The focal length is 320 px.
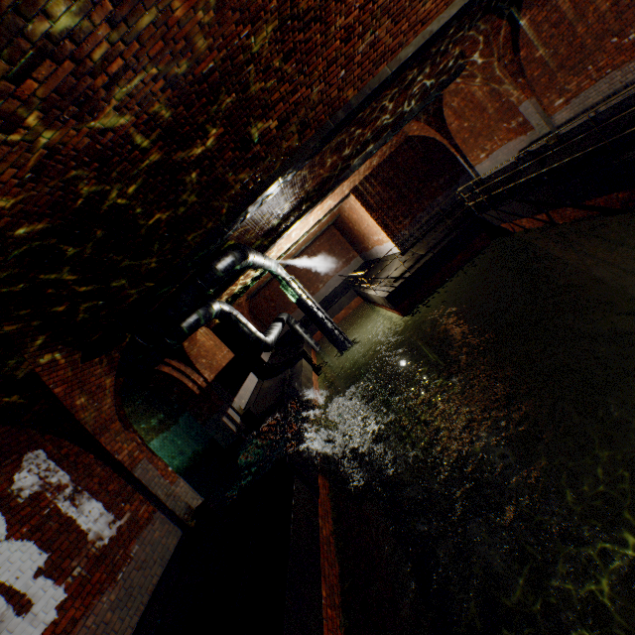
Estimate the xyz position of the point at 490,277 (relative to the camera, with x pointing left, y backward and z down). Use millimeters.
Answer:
(-7311, -13406, -1697)

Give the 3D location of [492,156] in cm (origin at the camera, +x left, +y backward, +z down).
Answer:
(-735, -1333, -677)

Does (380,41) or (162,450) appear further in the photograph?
(162,450)

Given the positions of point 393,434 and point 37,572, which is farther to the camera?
point 393,434

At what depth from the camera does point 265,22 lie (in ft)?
9.83

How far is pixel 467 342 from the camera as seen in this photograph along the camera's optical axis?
13734mm

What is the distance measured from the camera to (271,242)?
10383 mm

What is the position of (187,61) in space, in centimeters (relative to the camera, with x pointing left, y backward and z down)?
(110, -269, -217)

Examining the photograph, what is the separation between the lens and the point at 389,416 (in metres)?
15.6

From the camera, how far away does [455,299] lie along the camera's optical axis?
13.5 metres

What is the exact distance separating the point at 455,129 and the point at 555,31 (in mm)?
5635

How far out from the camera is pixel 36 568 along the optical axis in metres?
4.12

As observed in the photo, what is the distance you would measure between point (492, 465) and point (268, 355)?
44.0ft

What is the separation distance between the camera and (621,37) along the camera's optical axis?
738 centimetres

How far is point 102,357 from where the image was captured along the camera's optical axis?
628cm

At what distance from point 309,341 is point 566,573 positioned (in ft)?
50.7

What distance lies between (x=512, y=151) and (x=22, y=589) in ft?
56.0

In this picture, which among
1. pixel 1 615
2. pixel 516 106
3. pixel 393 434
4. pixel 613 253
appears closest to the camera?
pixel 1 615

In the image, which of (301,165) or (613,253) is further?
(613,253)

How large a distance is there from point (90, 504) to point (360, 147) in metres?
10.5

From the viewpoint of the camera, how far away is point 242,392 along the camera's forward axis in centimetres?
1300

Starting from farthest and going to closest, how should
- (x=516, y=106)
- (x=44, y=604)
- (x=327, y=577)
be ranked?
(x=516, y=106)
(x=327, y=577)
(x=44, y=604)

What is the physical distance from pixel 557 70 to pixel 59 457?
14987 millimetres
